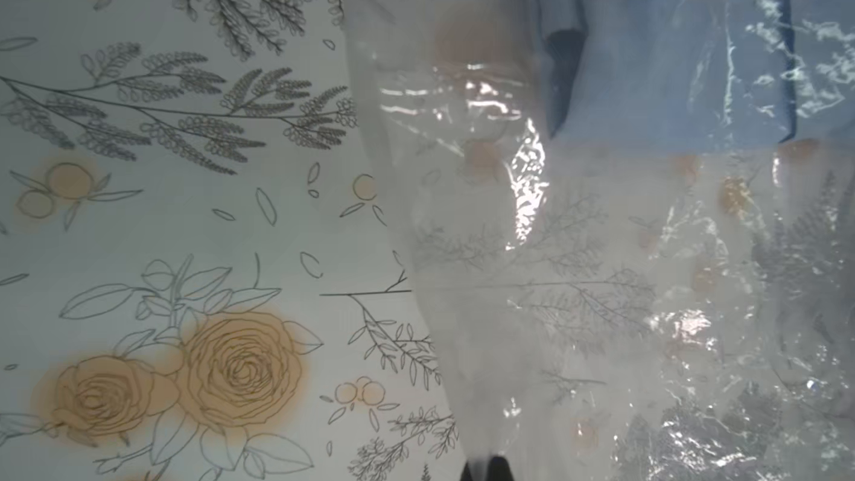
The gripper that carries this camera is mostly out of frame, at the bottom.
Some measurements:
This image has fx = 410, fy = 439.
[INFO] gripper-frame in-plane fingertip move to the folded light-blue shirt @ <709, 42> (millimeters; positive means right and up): +86, +83
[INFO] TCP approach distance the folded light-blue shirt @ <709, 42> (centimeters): 10
